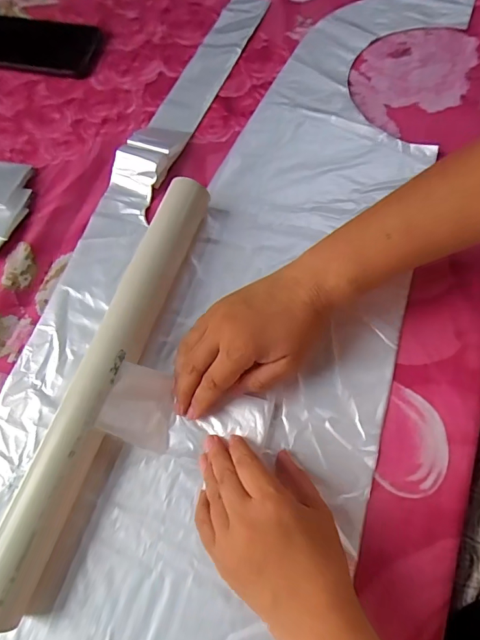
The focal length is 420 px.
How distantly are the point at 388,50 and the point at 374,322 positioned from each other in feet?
1.079

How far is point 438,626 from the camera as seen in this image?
274mm

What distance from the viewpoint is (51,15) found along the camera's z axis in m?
0.511

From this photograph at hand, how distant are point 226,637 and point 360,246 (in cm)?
28.3

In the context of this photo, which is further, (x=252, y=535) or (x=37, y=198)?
(x=37, y=198)

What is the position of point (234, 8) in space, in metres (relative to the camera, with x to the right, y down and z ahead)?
(-0.006, -0.370, 0.502)

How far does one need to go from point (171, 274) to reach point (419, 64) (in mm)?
363

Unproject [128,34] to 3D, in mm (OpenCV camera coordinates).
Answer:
(-131, -337, 499)

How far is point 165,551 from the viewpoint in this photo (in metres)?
0.292

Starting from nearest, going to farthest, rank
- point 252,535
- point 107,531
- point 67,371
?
1. point 252,535
2. point 107,531
3. point 67,371

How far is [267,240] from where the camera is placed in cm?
38.7

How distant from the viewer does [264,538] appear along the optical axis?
0.237 meters

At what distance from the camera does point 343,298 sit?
1.007 feet

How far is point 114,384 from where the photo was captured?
0.308 m

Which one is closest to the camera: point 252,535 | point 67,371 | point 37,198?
point 252,535

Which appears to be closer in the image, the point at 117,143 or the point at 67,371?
the point at 67,371

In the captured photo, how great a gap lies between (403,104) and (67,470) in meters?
0.472

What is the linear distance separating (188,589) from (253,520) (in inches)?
3.58

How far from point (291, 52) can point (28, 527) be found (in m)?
0.530

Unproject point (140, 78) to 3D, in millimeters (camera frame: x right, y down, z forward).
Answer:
(-112, -272, 476)

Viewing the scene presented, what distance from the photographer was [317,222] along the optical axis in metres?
0.391

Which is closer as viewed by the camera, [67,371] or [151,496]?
[151,496]

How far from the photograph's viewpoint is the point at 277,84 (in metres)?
0.454
